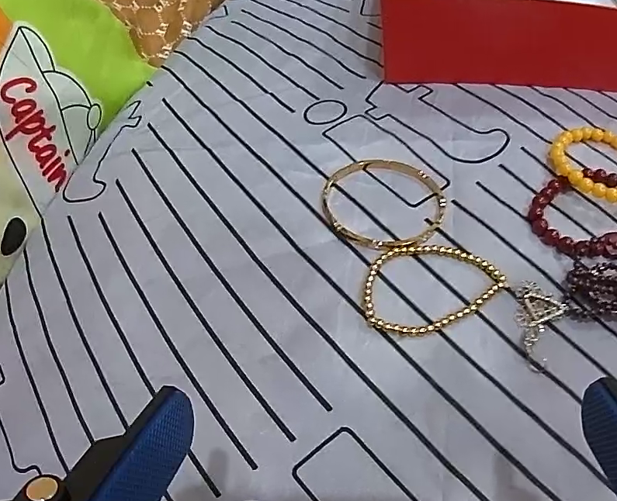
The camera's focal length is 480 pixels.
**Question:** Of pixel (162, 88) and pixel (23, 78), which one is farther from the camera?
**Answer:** pixel (162, 88)

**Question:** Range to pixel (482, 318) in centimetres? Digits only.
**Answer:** 18.8

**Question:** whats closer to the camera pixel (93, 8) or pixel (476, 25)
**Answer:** pixel (476, 25)

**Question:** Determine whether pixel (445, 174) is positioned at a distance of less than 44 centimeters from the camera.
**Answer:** Yes

